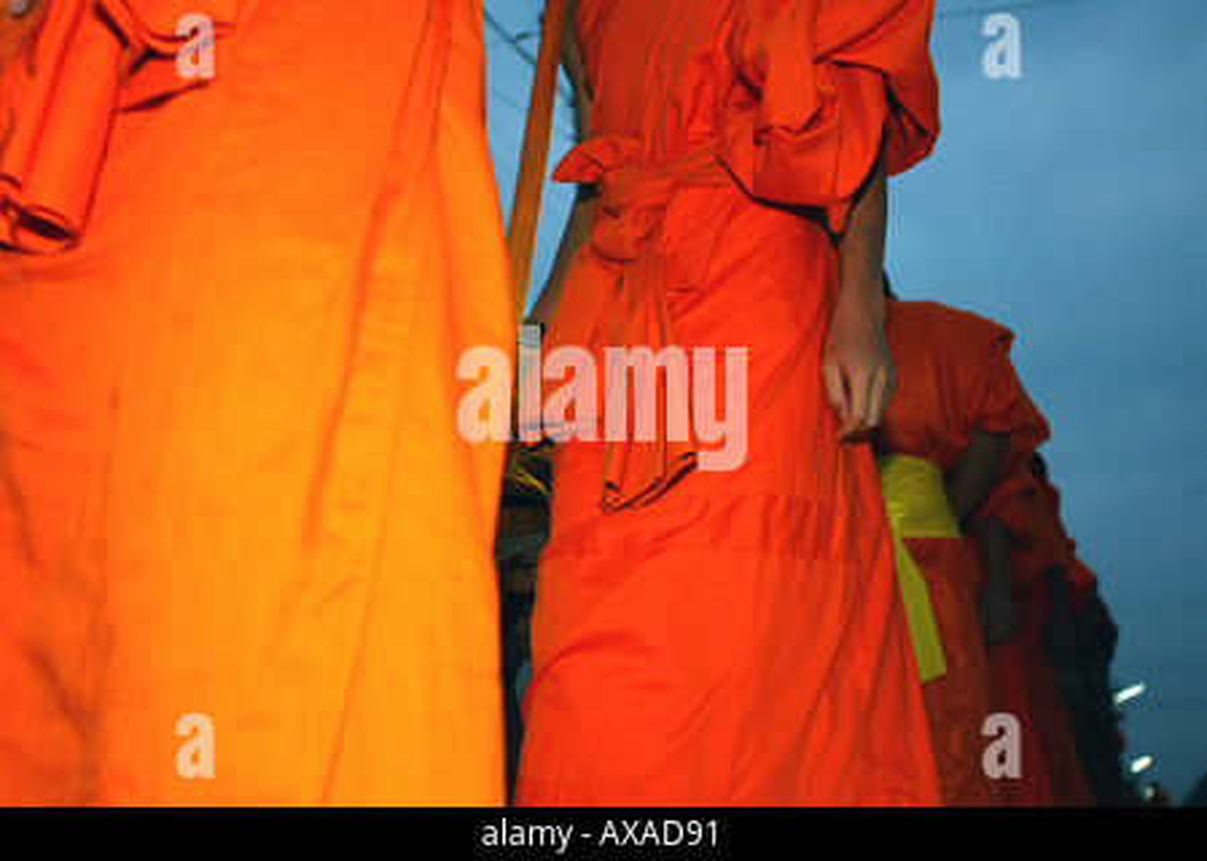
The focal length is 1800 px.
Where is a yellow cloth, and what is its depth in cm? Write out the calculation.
Pixel: (918, 523)
Edge pixels: (909, 458), (928, 679)
Size in the image = sqrt((928 - 909)^2 + (679 - 458)^2) = 222 px
Physical size ≈ 45.8 cm
Depth = focal length * physical size / size in the image = 1800 * 45.8 / 222 = 371.4 cm
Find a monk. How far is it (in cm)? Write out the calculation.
Pixel: (944, 499)
Edge pixels: (944, 305), (961, 805)
Size in the image = sqrt((961 - 944)^2 + (805 - 305)^2) = 500 px
Physical size ≈ 105.2 cm
Depth = focal length * physical size / size in the image = 1800 * 105.2 / 500 = 378.7 cm
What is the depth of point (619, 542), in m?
2.377
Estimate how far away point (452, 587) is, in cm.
201.2
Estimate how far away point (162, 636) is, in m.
1.932
